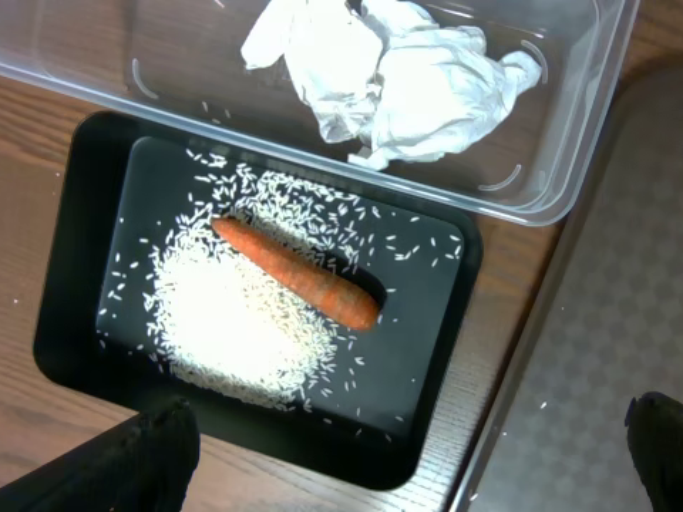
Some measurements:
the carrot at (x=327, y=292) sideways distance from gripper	Left 52 mm.
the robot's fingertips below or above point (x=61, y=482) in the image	Above.
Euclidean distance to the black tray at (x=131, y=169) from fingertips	326 mm.
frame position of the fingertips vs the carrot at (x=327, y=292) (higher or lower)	Lower.
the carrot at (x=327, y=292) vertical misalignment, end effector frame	Down 81 mm.
